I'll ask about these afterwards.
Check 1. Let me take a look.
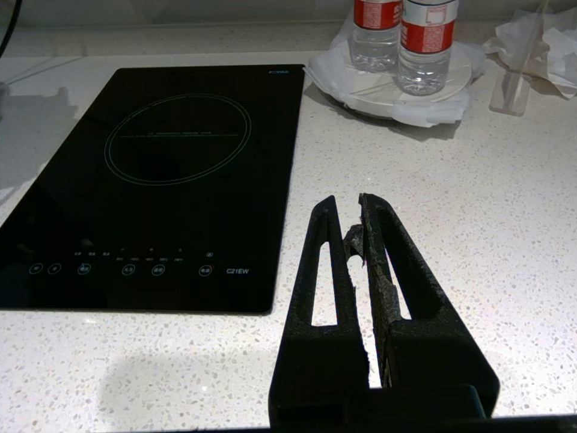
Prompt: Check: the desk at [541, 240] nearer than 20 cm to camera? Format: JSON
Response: {"estimate": false}

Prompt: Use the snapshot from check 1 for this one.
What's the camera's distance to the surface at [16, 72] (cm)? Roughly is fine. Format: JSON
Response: {"estimate_cm": 70}

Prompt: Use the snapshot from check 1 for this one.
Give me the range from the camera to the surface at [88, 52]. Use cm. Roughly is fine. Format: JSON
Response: {"estimate_cm": 70}

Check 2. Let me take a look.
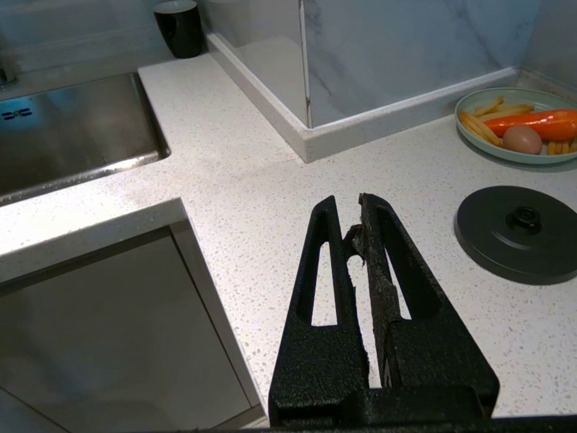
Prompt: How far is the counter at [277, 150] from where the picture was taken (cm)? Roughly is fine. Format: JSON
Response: {"estimate_cm": 58}

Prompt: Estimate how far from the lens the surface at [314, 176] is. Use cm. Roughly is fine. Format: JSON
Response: {"estimate_cm": 53}

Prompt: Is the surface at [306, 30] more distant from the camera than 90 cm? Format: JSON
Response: {"estimate": false}

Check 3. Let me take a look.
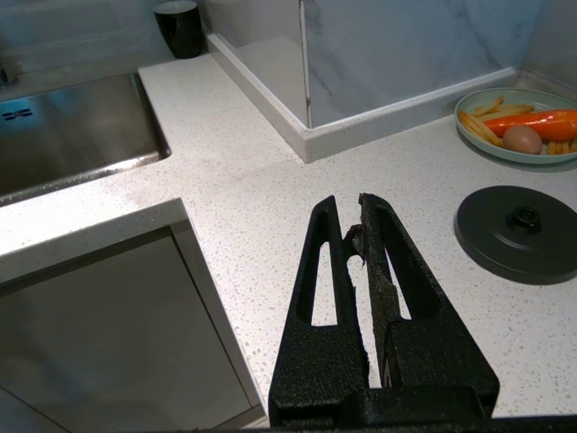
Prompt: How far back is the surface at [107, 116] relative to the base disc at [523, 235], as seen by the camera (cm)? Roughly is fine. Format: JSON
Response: {"estimate_cm": 51}

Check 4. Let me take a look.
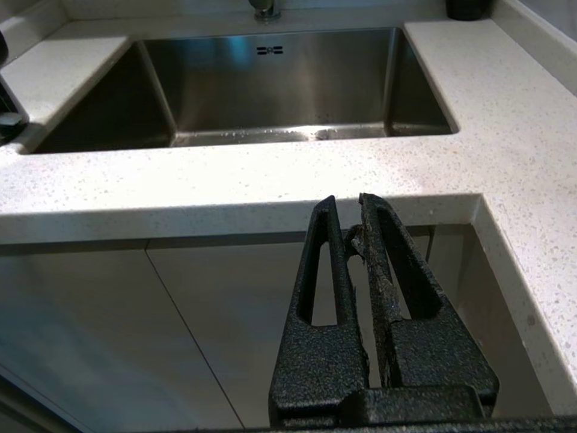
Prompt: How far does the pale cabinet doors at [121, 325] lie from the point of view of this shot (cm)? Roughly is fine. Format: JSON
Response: {"estimate_cm": 55}

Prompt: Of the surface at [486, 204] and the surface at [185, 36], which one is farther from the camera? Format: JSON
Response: {"estimate": "surface at [185, 36]"}

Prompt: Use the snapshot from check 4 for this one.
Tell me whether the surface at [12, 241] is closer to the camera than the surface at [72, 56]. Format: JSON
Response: {"estimate": true}

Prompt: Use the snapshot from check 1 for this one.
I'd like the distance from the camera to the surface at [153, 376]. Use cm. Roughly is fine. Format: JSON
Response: {"estimate_cm": 33}

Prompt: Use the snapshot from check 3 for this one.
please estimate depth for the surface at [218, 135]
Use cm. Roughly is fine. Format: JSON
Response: {"estimate_cm": 63}

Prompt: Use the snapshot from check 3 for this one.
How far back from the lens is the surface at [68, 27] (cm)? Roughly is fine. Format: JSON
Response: {"estimate_cm": 87}

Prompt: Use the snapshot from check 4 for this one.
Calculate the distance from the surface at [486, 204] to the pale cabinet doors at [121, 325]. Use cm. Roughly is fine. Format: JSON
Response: {"estimate_cm": 49}

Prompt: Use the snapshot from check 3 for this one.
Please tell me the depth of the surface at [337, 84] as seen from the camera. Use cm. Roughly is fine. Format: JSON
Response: {"estimate_cm": 52}

